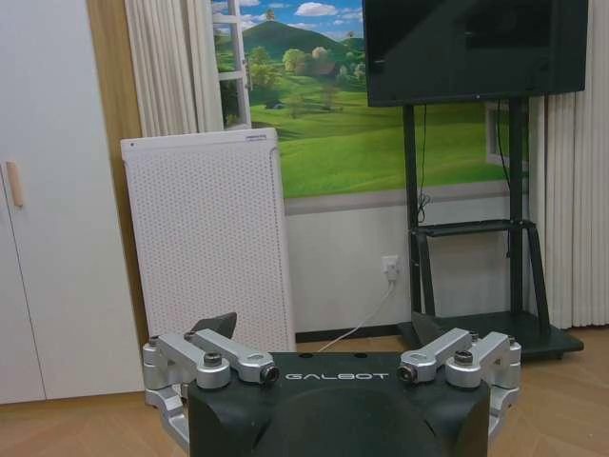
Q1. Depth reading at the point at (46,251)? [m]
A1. 1.41 m.

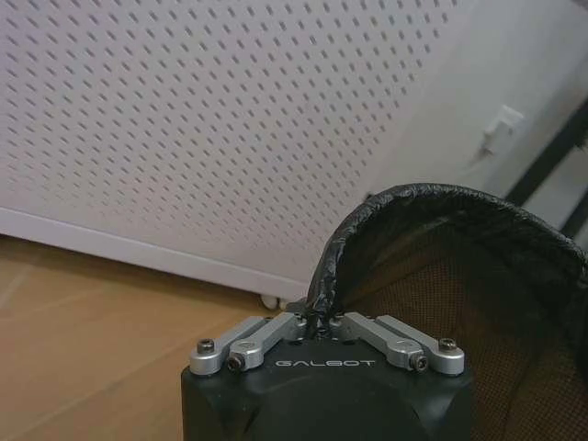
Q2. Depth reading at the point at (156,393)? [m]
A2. 0.49 m.

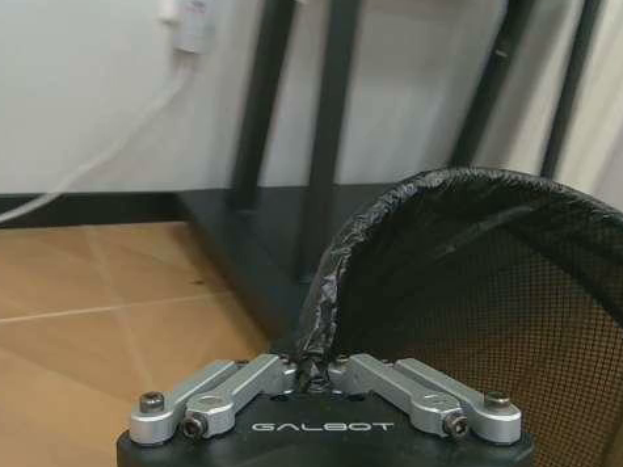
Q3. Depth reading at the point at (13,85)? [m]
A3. 0.71 m.

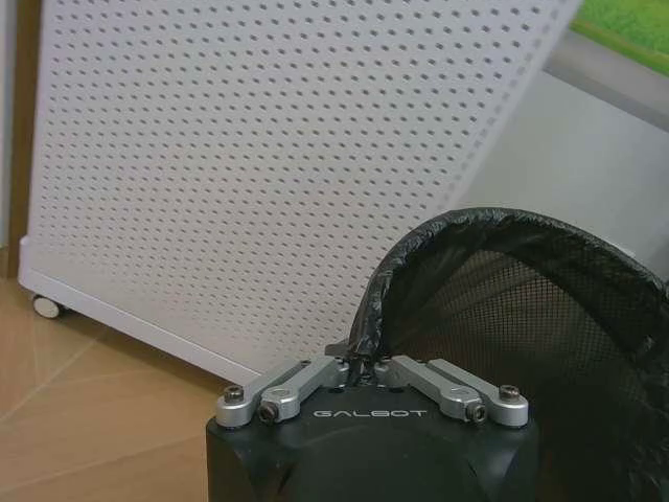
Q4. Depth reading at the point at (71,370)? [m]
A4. 0.64 m.

